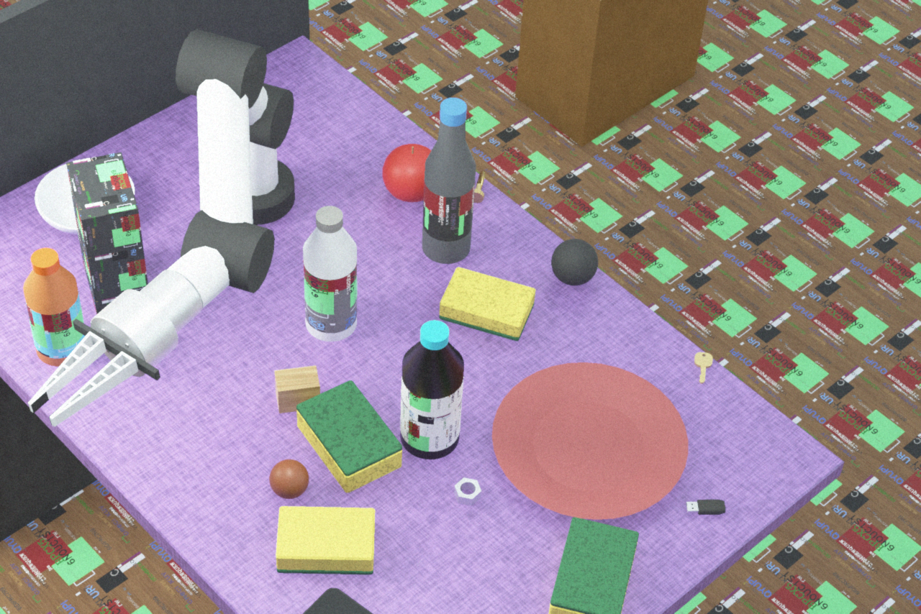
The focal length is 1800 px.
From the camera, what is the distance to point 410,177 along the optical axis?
87.13 inches

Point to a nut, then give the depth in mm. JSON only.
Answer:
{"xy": [468, 486], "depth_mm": 1971}

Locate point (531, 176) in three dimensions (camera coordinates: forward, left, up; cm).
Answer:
(323.4, -12.7, 23.5)

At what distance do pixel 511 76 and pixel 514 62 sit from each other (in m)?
0.04

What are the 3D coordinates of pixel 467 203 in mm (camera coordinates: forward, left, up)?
(2130, -8, 122)

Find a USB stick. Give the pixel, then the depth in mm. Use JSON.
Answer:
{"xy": [706, 507], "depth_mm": 1961}

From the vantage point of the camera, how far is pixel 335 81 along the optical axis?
2.41 metres

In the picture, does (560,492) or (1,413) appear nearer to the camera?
(560,492)

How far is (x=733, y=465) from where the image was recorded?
201.2cm

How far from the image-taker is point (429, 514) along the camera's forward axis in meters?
1.95

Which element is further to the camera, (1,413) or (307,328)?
(1,413)

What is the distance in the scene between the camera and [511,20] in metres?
3.52

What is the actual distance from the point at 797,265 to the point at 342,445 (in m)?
1.38

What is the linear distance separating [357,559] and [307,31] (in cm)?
88.1

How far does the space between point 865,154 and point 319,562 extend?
177.3 centimetres

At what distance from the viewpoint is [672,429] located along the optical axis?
79.64 inches

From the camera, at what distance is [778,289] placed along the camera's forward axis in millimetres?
3077

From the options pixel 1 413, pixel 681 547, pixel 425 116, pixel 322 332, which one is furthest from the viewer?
pixel 425 116

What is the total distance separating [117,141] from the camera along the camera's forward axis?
2.31 metres
